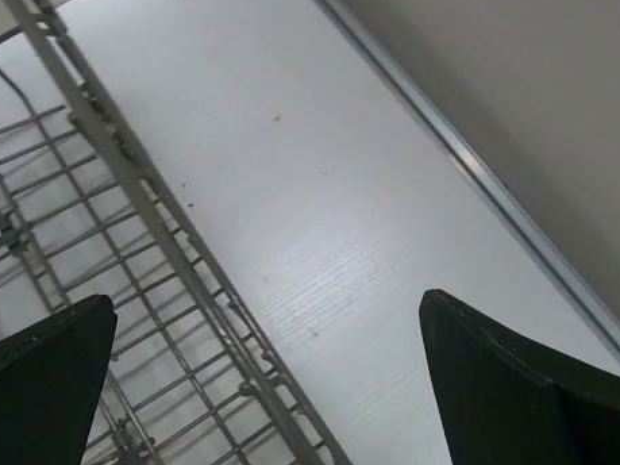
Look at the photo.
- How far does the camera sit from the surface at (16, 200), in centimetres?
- 42.1 cm
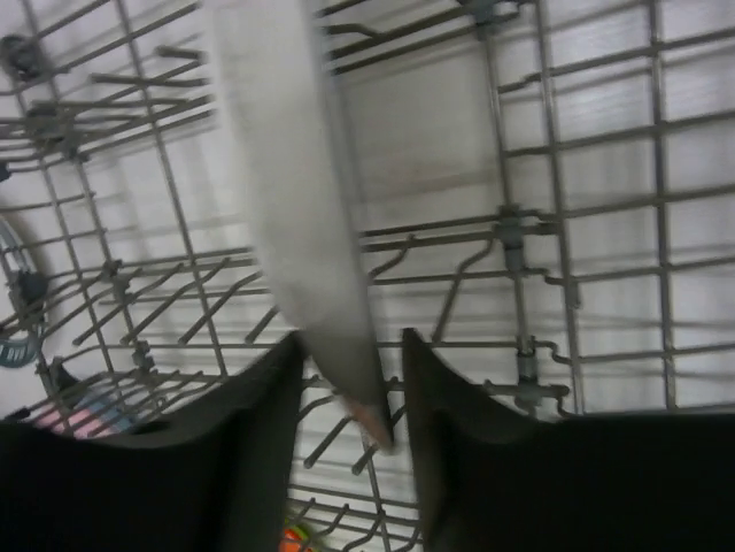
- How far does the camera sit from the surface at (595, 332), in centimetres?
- 24.8 cm
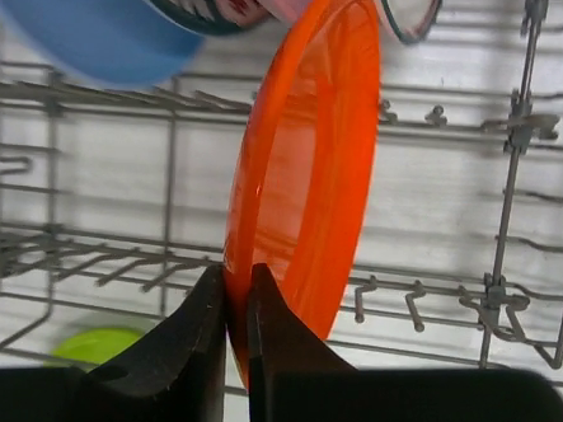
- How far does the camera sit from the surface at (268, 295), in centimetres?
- 11.4 cm
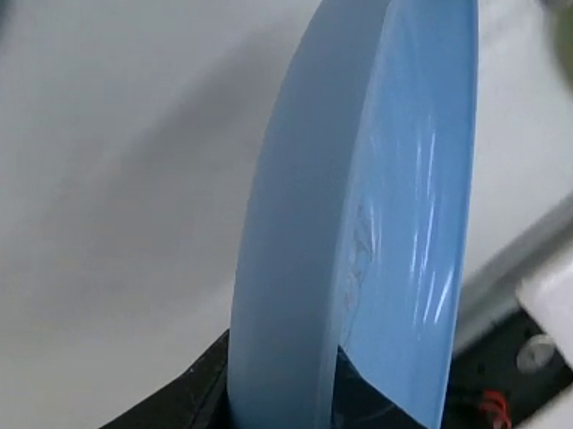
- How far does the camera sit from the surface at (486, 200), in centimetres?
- 34.2 cm
